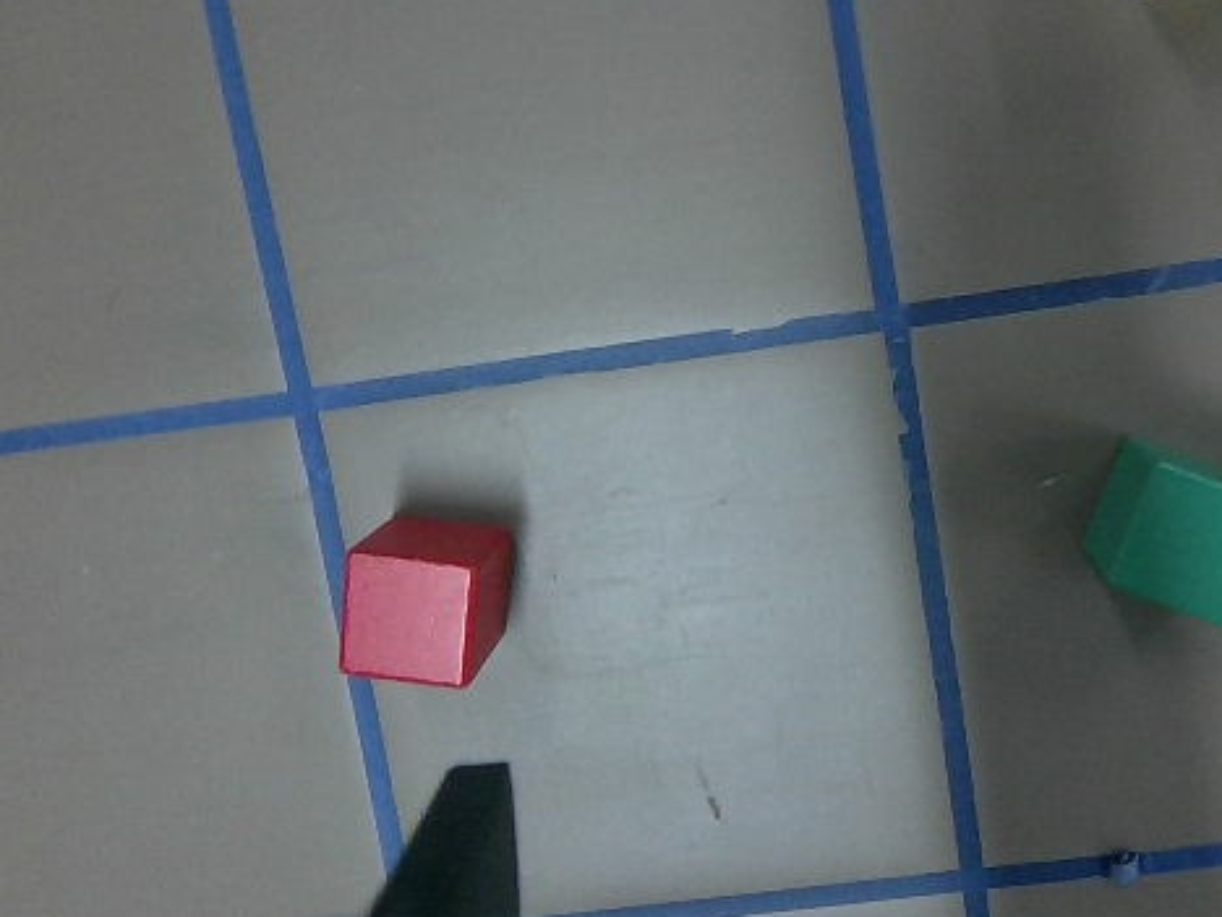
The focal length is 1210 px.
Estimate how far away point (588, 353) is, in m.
0.481
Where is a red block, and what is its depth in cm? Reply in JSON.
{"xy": [426, 581], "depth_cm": 44.5}
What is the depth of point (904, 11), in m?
0.458
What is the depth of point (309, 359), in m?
0.486
